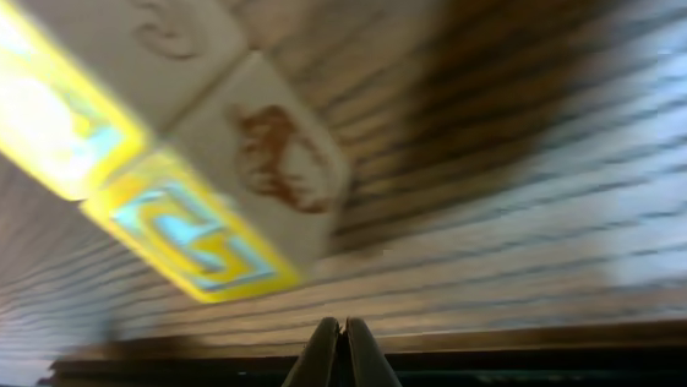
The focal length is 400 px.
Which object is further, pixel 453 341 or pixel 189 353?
pixel 189 353

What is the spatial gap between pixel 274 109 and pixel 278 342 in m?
0.12

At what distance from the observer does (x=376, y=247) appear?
0.10 m

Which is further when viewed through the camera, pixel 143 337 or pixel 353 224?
pixel 143 337

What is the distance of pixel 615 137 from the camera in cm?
6.5

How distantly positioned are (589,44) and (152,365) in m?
0.27

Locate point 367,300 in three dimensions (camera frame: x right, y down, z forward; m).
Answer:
(0.007, 0.032, 0.120)

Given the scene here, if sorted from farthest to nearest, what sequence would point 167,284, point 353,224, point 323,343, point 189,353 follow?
point 189,353 → point 167,284 → point 353,224 → point 323,343

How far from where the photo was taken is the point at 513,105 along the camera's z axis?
6.6 cm

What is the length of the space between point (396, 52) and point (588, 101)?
0.102 feet

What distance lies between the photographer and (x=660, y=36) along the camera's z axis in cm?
5.4

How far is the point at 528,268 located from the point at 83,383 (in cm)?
31.3

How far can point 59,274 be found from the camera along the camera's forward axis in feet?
0.61

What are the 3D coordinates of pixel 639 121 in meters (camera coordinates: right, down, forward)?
(0.047, -0.011, 0.062)

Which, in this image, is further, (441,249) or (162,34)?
(441,249)

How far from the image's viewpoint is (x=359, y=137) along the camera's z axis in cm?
8.0

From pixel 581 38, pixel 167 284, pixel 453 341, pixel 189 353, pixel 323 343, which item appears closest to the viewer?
pixel 581 38

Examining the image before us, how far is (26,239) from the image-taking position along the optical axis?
0.17 m

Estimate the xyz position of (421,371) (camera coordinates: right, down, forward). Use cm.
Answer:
(2.6, 5.9, 13.2)

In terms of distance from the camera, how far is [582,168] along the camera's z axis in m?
0.07

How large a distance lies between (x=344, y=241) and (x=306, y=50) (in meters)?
0.05

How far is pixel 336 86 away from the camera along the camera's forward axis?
0.240 ft

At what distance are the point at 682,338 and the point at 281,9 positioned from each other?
0.372 ft
